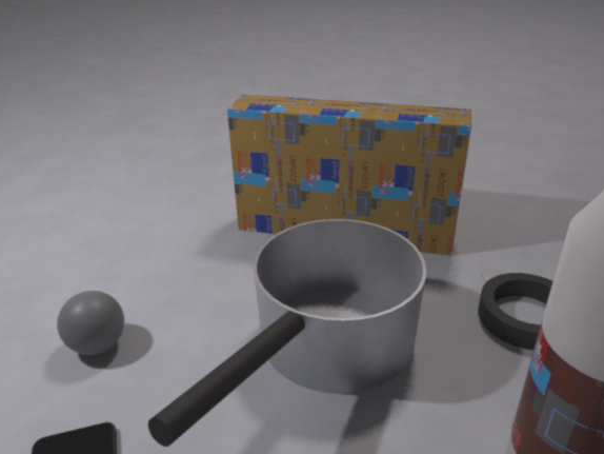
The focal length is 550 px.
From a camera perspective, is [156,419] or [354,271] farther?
[354,271]

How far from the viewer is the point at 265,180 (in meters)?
0.732

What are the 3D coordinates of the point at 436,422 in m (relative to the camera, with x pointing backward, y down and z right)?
(-0.501, 0.177, 0.122)

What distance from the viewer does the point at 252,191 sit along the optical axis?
746 millimetres

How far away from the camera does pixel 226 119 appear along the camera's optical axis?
3.787 feet

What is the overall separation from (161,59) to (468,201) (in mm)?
1057

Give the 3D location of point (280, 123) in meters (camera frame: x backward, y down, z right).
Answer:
(-0.685, -0.127, -0.027)

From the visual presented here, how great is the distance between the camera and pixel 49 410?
520mm

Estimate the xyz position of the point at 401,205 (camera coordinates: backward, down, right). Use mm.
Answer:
(-702, -27, 126)

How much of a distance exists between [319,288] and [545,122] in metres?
0.696

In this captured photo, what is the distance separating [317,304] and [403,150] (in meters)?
0.210

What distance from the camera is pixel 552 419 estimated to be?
37.7cm

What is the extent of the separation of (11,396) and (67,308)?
98 mm

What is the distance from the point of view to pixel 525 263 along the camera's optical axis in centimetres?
70.5

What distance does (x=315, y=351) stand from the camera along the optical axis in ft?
1.658

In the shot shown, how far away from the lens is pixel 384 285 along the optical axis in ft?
2.088

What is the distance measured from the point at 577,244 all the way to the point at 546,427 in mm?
141

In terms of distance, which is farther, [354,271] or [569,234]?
[354,271]

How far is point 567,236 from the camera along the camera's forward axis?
343 mm

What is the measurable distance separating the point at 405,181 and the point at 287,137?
0.511ft
